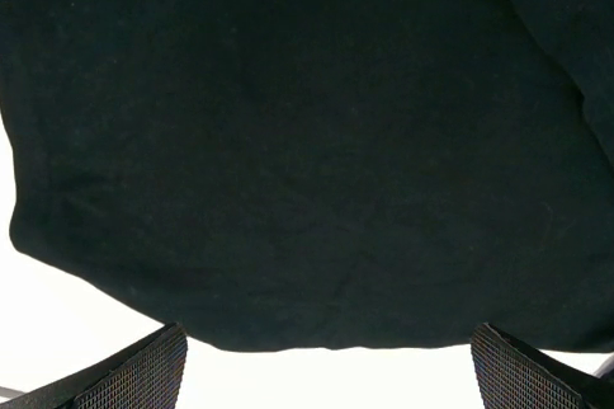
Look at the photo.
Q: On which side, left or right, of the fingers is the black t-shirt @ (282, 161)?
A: Left for the black t-shirt @ (282, 161).
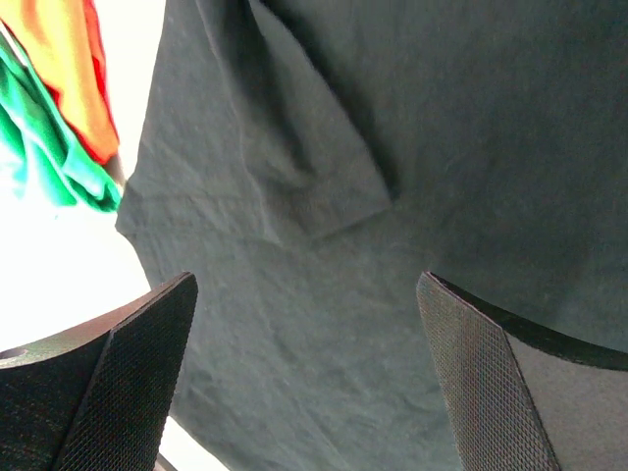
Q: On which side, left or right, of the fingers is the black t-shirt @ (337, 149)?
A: Right for the black t-shirt @ (337, 149).
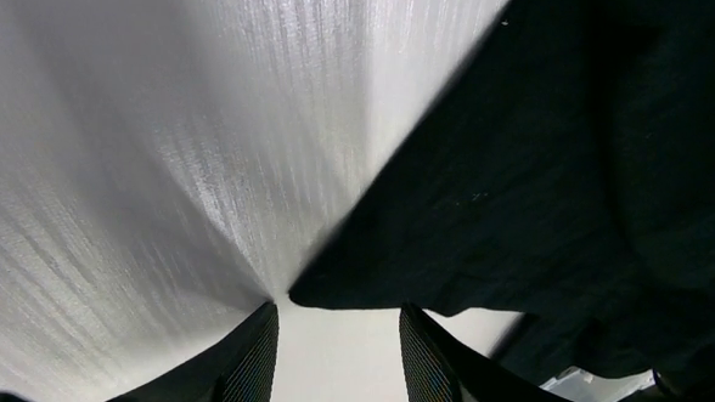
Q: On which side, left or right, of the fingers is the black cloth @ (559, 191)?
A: Right for the black cloth @ (559, 191).
